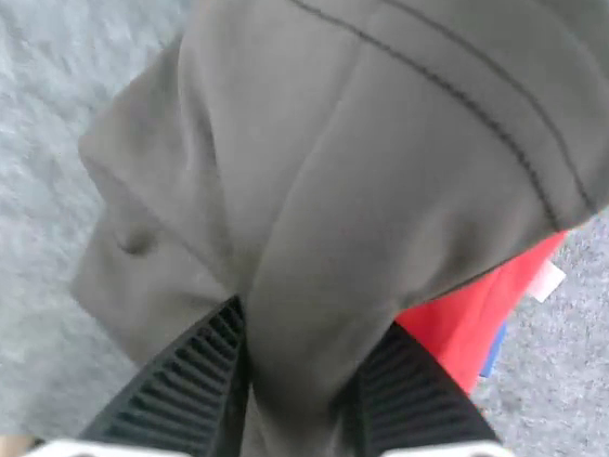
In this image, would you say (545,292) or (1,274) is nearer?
(545,292)

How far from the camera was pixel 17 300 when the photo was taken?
247 millimetres

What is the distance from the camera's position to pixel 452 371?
18.5cm

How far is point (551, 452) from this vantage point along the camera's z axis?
30.3 cm

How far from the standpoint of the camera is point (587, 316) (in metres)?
0.278

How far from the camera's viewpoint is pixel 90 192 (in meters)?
0.235

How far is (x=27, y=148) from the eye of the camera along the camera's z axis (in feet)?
0.747

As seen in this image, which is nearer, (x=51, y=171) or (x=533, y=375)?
(x=51, y=171)

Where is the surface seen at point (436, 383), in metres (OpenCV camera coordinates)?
(0.026, 0.030, 0.094)

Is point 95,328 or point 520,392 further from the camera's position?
point 520,392

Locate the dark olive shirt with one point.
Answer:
(407, 157)

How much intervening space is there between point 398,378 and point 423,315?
0.084 meters

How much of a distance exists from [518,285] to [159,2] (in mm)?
189

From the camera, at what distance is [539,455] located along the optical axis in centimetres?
30.3

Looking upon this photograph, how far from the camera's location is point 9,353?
0.254 meters

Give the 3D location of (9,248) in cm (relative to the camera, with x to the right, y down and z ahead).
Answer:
(-13.9, 0.9, 23.9)

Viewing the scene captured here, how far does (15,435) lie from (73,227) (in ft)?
0.402

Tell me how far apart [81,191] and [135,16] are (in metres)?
0.083
